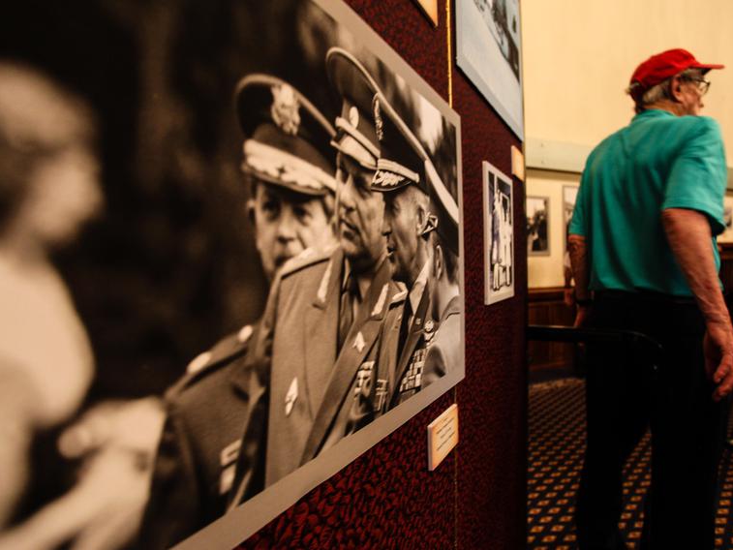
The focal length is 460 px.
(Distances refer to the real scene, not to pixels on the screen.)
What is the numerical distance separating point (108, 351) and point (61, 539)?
100mm

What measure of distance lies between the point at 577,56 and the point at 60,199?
17.8 ft

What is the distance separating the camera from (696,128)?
1147 mm

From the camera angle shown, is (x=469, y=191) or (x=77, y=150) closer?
(x=77, y=150)

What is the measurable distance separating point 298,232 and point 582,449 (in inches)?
115

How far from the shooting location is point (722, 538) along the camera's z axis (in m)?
1.84

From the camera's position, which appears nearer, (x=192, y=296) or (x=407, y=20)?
(x=192, y=296)

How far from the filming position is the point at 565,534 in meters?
1.92

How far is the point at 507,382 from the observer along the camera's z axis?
130 centimetres

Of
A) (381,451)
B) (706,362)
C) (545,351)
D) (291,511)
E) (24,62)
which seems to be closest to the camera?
(24,62)

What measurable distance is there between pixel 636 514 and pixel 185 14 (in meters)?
2.56

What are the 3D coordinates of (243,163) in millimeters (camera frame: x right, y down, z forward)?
(-94, -86, 358)

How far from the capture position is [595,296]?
140cm

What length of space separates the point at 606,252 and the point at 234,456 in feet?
4.35

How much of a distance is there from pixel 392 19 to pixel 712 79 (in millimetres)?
7037

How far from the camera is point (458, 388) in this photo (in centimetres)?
91

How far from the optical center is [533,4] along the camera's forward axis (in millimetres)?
4342

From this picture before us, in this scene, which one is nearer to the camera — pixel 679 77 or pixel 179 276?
pixel 179 276

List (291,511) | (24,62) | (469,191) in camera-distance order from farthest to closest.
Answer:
(469,191) > (291,511) > (24,62)

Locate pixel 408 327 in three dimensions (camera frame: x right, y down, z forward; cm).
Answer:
(6, 7, 64)

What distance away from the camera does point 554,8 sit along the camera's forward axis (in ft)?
14.6

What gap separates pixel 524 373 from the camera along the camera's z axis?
1.50m

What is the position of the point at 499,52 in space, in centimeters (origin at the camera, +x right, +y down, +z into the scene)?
(34, -57, 116)
